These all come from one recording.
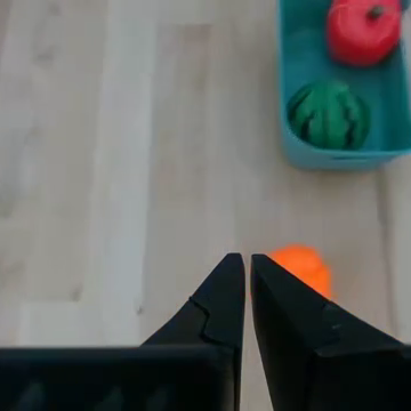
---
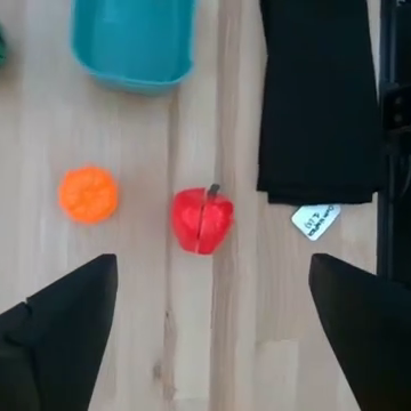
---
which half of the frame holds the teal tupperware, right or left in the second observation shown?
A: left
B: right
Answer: A
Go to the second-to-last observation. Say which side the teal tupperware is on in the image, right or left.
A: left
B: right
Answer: B
